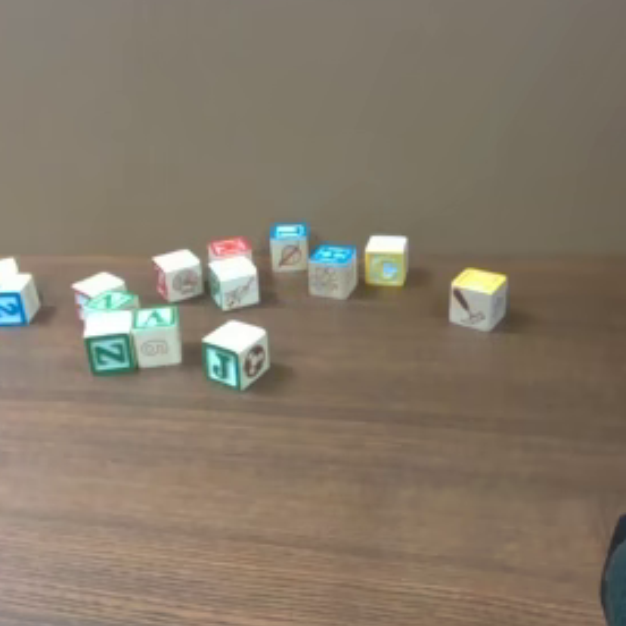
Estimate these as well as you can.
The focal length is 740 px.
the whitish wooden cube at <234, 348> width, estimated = 4.2 cm.
